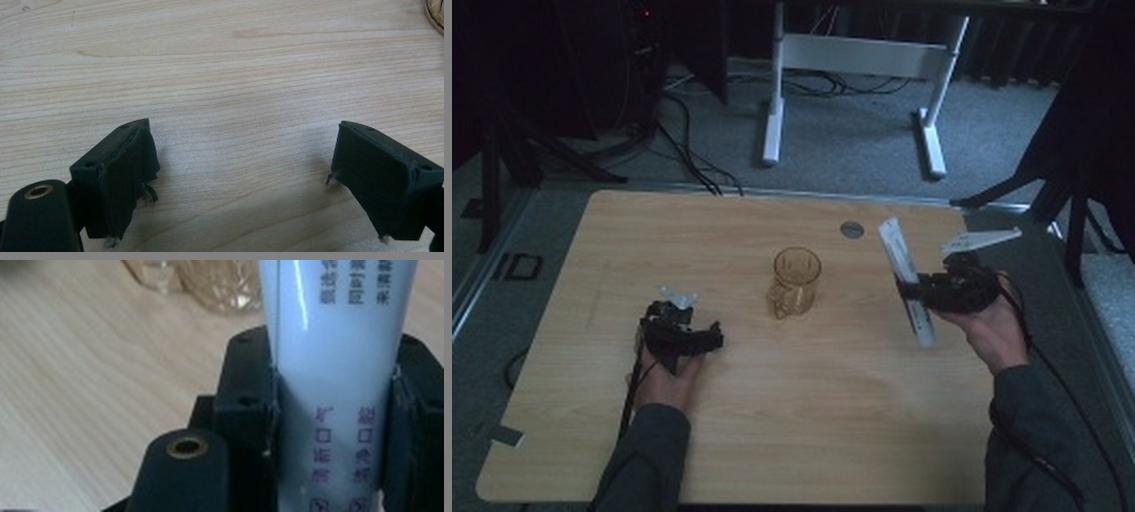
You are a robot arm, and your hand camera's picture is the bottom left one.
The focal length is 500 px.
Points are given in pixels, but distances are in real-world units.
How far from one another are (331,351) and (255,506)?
0.090 ft

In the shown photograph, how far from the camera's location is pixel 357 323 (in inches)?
3.05

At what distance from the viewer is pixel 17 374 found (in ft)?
1.067

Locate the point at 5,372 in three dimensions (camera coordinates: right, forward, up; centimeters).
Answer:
(-13.3, 32.8, 0.9)

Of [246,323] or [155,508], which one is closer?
[155,508]

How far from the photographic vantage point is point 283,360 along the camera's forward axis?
84 millimetres

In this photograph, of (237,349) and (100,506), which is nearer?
(237,349)

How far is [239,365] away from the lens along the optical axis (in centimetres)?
8.9

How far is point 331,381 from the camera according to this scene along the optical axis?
82 millimetres

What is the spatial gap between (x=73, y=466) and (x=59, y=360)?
72 mm

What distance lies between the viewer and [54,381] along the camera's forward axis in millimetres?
317

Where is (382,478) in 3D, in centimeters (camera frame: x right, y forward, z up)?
(3.0, 9.2, -1.7)

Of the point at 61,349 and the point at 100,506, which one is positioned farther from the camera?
the point at 61,349

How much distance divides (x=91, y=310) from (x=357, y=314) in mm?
285

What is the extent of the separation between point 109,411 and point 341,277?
0.242 metres

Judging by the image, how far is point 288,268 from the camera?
0.251 ft

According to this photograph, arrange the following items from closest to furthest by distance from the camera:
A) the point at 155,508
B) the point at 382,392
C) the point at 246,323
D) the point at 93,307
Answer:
the point at 155,508
the point at 382,392
the point at 246,323
the point at 93,307

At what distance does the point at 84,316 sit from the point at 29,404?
0.215ft

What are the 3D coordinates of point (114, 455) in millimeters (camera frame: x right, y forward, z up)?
(-58, 287, -38)

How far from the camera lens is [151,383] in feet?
0.996

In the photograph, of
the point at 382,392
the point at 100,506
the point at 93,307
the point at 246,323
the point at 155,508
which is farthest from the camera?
the point at 93,307

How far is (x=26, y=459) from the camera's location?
0.297m

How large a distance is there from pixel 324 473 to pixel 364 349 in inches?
0.93
